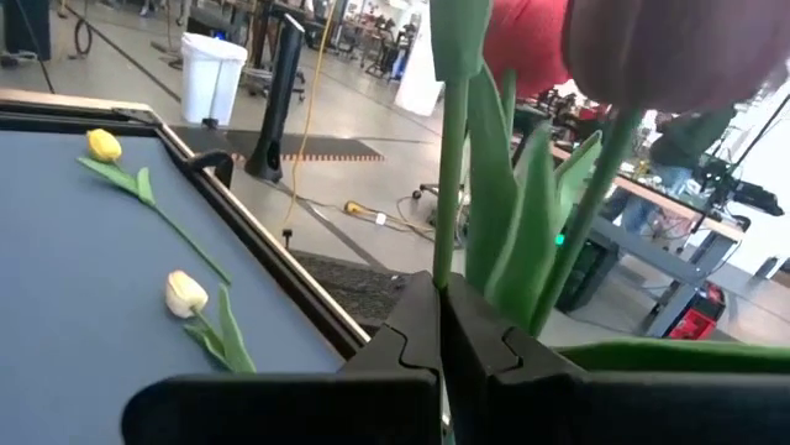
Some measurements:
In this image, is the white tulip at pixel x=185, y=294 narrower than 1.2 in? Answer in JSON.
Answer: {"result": false}
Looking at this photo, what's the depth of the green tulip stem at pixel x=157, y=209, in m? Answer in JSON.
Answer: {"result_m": 0.51}
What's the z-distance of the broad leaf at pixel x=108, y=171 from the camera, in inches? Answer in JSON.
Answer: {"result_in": 20}
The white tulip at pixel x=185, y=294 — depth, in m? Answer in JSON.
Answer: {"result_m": 0.36}
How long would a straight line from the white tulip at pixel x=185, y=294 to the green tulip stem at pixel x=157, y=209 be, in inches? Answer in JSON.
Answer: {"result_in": 8}
